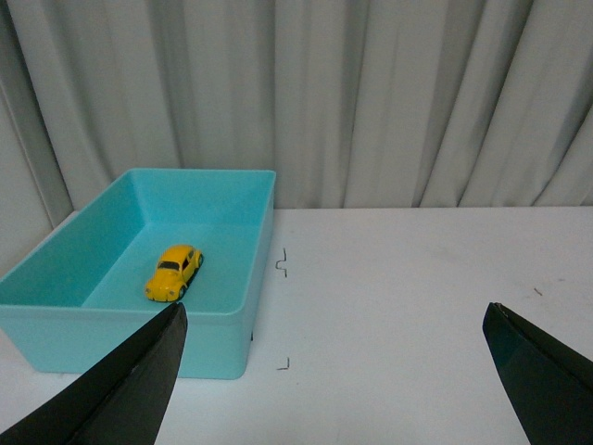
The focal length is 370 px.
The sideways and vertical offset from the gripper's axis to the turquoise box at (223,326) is 7.2cm left and 16.6cm down.
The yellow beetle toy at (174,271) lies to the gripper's left.
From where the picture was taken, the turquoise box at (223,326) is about 32.2cm away.
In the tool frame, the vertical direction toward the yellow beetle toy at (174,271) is down.
